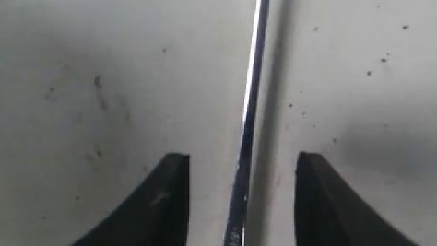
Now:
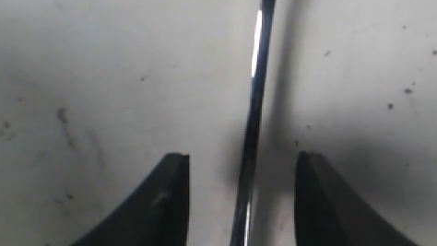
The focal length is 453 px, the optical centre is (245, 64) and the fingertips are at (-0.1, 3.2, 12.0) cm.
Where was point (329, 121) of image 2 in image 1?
[319, 87]
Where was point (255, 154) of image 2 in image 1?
[254, 118]
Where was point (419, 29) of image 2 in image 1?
[389, 8]
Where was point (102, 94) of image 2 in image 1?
[131, 64]
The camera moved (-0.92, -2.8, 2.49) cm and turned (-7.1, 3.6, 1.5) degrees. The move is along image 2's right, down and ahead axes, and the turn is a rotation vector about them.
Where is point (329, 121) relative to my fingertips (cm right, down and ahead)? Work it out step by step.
In image 1: (319, 87)
Lens distortion: small
Corrected for the turn = (319, 87) rotated by (7.1, -3.6, -1.5) degrees = (290, 29)
Shift in y = 29 - 121 = -92 px
Pixels from centre = 29 - 64 = -35 px
Depth = (focal length * move down - pixels from centre * move ahead) / shift = (453 * (-2.8) - (-35) * 2.49) / (-92) = (-1268.4 - (-87.15)) / (-92) = -1181.25 / (-92) = 12.8 cm
Right of the camera = (x - centre x) * depth / focal length = (329 - 245) * 12.8 / 453 = 2.4 cm
Down from the camera = (y - centre y) * depth / focal length = (121 - 64) * 12.8 / 453 = 1.6 cm
Offset = (right, down, depth) - fingertips = (2.4, 1.6, 12.8) - (-0.1, 3.2, 12.0) = (2.5, -1.6, 0.8) cm
Would closing now pinch that exact spot? maybe
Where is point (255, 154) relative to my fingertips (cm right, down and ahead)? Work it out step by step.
In image 1: (254, 118)
Lens distortion: small
Corrected for the turn = (254, 118) rotated by (7.1, -3.6, -1.5) degrees = (226, 62)
Shift in y = 62 - 154 = -92 px
Pixels from centre = 62 - 64 = -2 px
Depth = (focal length * move down - pixels from centre * move ahead) / shift = (453 * (-2.8) - (-2) * 2.49) / (-92) = (-1268.4 - (-4.98)) / (-92) = -1263.42 / (-92) = 13.7 cm
Right of the camera = (x - centre x) * depth / focal length = (255 - 245) * 13.7 / 453 = 0.3 cm
Down from the camera = (y - centre y) * depth / focal length = (154 - 64) * 13.7 / 453 = 2.7 cm
Offset = (right, down, depth) - fingertips = (0.3, 2.7, 13.7) - (-0.1, 3.2, 12.0) = (0.4, -0.5, 1.7) cm
Would closing now pinch that exact spot? no
